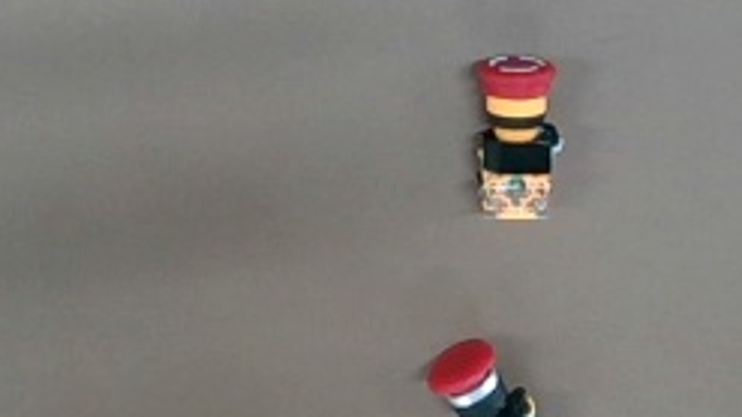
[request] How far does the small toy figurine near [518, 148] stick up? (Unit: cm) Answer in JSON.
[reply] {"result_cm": 3.0}
